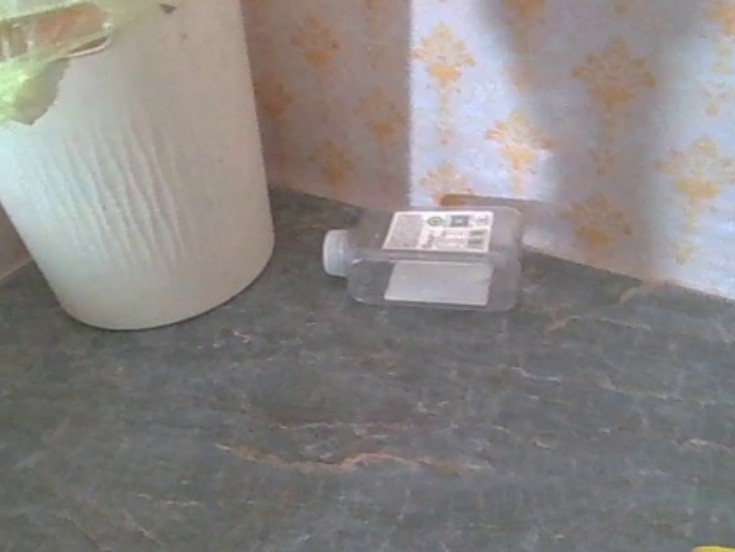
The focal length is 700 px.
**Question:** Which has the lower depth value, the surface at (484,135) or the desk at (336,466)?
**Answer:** the desk at (336,466)

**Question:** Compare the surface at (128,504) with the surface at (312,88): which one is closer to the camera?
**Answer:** the surface at (128,504)

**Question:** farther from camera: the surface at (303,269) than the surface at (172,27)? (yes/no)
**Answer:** yes

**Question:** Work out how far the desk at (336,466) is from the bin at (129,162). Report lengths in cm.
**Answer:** 26.4 cm

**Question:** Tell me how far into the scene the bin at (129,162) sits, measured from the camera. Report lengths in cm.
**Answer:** 50.7 cm

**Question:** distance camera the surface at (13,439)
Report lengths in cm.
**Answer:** 51.1 cm

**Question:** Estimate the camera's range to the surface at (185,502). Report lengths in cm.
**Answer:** 44.8 cm

